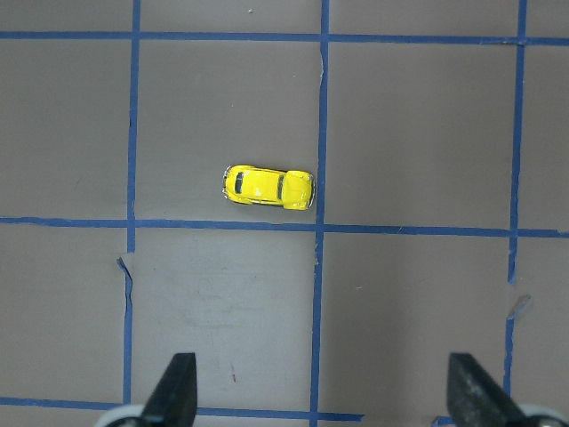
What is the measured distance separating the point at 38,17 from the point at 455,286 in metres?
0.633

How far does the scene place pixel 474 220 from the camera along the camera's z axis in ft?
1.689

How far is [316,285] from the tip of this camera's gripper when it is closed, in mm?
363

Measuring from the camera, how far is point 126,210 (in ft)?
1.725

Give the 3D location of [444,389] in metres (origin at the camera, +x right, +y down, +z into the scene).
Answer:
(0.197, 0.223, 0.519)

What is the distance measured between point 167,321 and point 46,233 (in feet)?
0.634

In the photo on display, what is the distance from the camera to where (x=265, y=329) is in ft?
1.718

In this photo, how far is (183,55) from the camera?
0.521m

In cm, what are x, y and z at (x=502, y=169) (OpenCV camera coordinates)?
(26.8, -5.4, 51.3)

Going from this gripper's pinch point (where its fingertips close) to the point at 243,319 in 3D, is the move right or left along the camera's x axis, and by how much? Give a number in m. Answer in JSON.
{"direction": "left", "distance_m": 0.070}

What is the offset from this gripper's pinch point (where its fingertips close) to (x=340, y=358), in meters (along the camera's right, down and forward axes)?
(0.055, 0.127, 0.361)

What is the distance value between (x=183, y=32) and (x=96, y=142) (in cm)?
17.9

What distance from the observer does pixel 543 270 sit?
51.4 cm

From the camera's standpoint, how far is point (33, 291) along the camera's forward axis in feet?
1.740

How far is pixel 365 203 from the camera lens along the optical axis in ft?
1.701

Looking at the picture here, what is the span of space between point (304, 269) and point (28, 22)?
1.558ft

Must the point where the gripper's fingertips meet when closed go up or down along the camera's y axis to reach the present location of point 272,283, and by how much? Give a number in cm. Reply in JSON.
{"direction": "down", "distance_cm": 3.1}

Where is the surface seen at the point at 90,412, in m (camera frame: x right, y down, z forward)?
(-0.257, 0.259, 0.531)

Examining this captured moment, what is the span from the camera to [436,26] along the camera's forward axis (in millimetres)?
512

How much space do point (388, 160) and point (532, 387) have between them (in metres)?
0.339

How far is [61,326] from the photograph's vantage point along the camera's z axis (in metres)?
0.530

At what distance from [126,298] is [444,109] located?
18.41 inches
